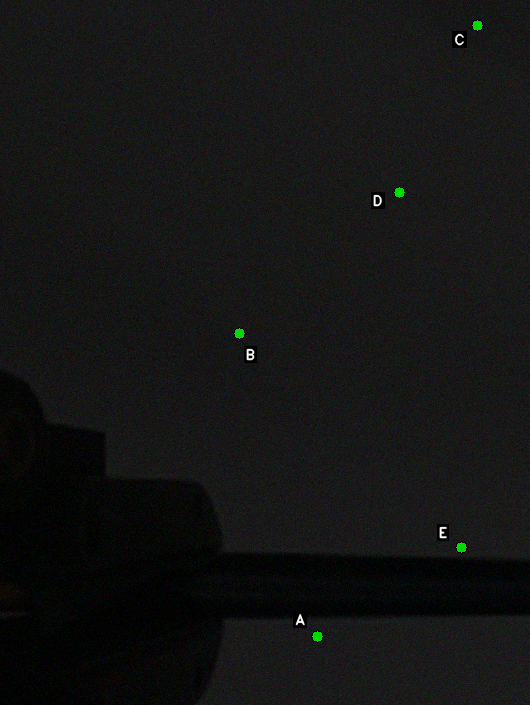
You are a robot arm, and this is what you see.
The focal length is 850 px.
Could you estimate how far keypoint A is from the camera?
I'd say 0.188 metres.
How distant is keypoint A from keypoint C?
Just about 0.145 metres.
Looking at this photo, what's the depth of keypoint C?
Maybe 0.214 metres.
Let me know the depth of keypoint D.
Somewhere near 0.207 metres.
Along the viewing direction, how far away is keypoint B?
About 0.201 metres.
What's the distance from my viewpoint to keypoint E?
Around 0.192 metres.
